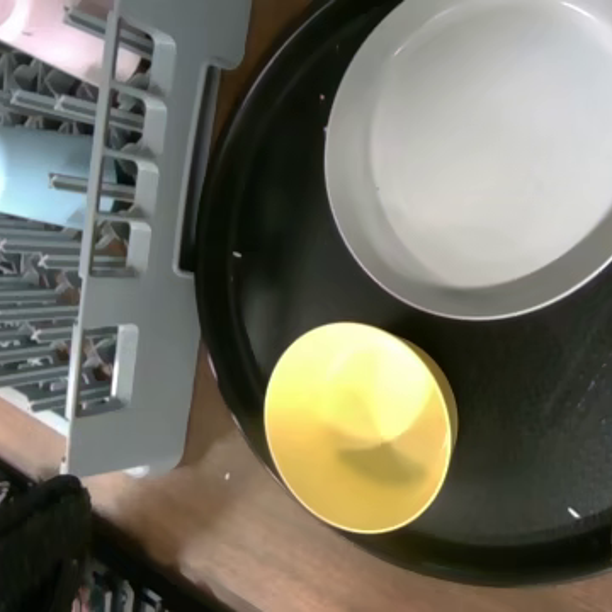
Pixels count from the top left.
For this image, determine the depth of the yellow bowl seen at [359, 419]. Give it in metres. 0.360 m
sideways move needed to align with the yellow bowl (metres)? right by 0.006 m
